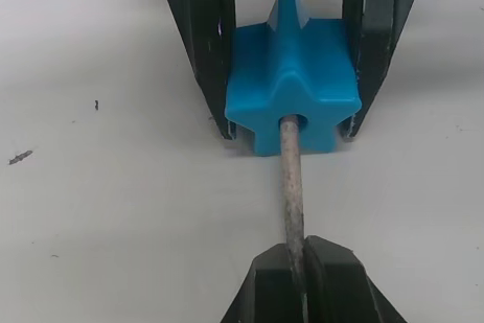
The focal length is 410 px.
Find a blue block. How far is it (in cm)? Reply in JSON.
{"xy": [293, 68], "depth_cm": 9.0}
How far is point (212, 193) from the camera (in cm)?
11.1
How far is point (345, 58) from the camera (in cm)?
10.1
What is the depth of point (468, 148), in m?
0.114
